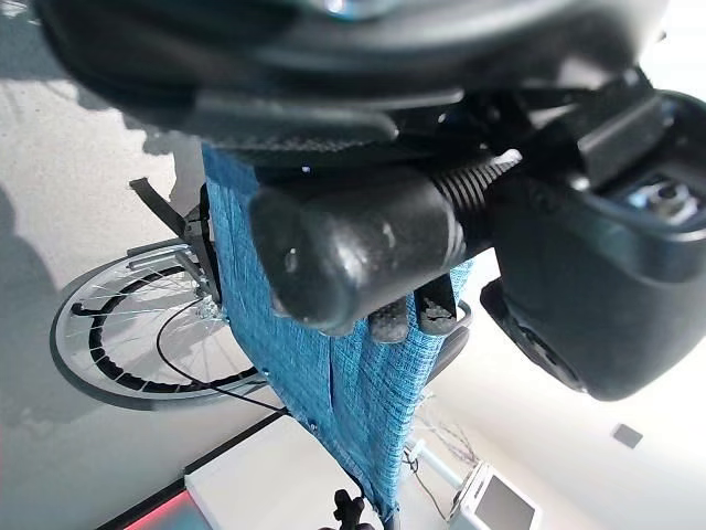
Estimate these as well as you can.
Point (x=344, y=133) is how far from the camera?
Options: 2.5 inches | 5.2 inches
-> 2.5 inches
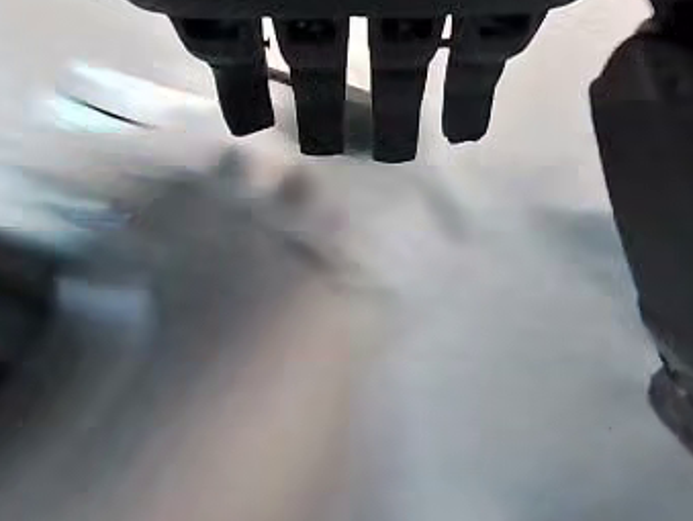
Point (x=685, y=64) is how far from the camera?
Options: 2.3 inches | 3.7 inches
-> 2.3 inches
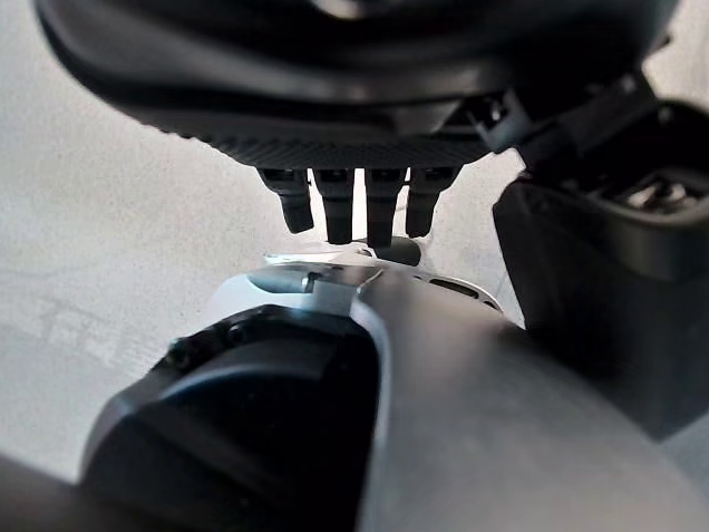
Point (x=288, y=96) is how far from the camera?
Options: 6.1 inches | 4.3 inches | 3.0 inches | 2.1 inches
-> 2.1 inches
